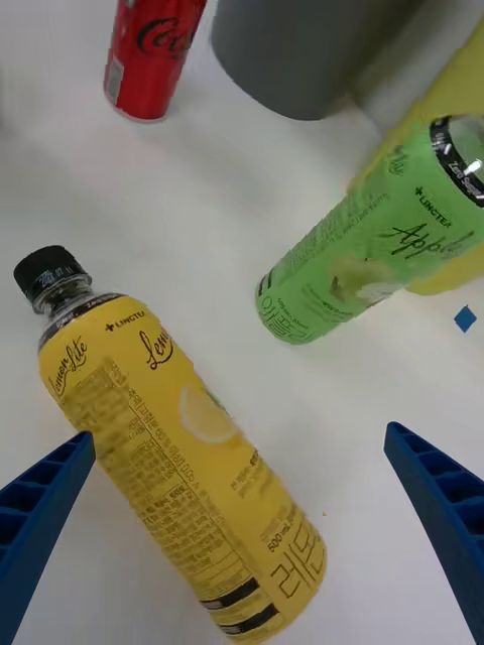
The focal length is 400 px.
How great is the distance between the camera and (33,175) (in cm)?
26.0

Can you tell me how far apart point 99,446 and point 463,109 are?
0.32 meters

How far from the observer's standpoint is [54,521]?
0.11 metres

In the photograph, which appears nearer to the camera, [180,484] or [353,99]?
[180,484]

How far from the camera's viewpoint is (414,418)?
1.086 ft

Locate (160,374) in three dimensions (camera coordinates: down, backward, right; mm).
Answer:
(23, -178, -36)

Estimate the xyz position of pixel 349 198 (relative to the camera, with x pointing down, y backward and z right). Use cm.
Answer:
(-6.8, -21.4, 5.9)

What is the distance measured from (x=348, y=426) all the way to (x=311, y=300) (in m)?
0.11

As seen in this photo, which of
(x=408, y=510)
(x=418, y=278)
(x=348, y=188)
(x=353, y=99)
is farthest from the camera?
(x=353, y=99)

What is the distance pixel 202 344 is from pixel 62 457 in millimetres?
146

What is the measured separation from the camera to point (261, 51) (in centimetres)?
36.9

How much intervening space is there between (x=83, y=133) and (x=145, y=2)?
9.5 cm

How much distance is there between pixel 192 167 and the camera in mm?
328

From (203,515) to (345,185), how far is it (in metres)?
0.36

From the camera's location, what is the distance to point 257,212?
342 millimetres

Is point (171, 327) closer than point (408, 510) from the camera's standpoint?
Yes

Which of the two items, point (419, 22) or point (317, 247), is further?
point (419, 22)

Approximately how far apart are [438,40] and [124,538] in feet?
1.76

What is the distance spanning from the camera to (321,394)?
296 mm

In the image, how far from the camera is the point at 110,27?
13.77 inches

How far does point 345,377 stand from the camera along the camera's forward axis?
12.35 inches

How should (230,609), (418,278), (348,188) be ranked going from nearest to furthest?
(230,609) < (418,278) < (348,188)

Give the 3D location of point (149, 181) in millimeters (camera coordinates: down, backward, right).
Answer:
(-108, -301, -69)
